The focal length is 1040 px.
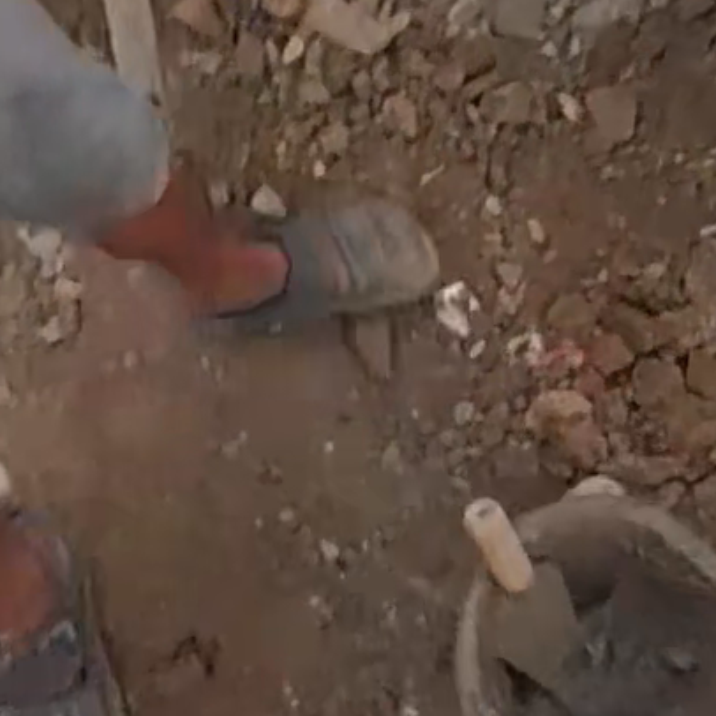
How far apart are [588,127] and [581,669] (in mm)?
652

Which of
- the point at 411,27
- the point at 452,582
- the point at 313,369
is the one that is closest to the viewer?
the point at 452,582

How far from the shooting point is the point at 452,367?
3.708ft

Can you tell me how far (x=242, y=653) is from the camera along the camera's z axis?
1.045m

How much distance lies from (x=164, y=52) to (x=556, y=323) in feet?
1.911

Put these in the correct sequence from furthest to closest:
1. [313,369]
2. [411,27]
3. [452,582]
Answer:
[411,27] → [313,369] → [452,582]

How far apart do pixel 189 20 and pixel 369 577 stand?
707 millimetres

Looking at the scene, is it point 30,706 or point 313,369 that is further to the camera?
point 313,369

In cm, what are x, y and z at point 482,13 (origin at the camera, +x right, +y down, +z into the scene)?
(16.8, -45.9, 136.6)

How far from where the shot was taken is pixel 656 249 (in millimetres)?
1170

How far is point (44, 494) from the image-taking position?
1.138 m

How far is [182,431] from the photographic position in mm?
1143

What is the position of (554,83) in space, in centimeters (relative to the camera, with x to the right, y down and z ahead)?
(24.6, -34.1, 126.4)

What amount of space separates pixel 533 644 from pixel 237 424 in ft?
1.289

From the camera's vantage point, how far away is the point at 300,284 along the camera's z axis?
44.92 inches

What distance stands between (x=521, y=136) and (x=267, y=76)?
0.319 metres

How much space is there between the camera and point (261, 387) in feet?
3.746

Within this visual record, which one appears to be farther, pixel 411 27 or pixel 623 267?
pixel 411 27

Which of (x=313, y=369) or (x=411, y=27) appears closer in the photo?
(x=313, y=369)

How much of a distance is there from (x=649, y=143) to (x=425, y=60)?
295mm

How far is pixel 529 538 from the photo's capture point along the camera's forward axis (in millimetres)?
879

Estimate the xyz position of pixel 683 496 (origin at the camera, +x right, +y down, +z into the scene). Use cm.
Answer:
(33.3, 14.1, 102.4)

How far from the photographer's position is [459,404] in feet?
3.622
